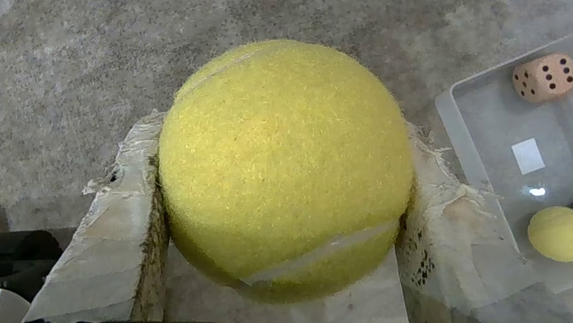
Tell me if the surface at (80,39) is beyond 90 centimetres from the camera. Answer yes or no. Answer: No.
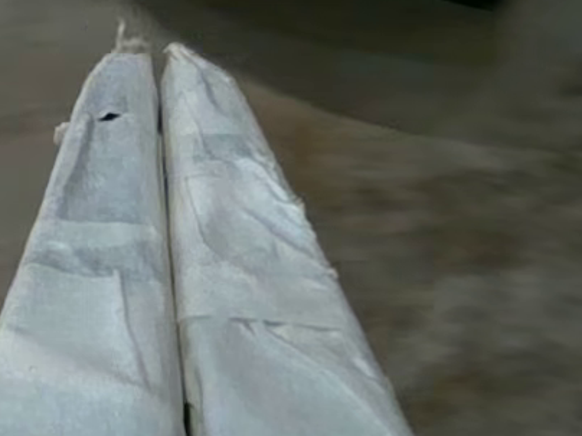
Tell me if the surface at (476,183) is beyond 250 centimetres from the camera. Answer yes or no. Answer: No.
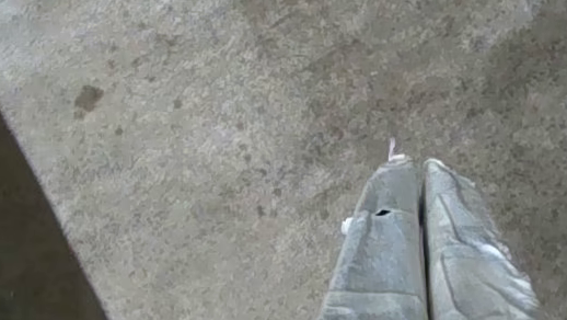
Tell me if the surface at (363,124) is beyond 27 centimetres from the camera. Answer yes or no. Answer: Yes.
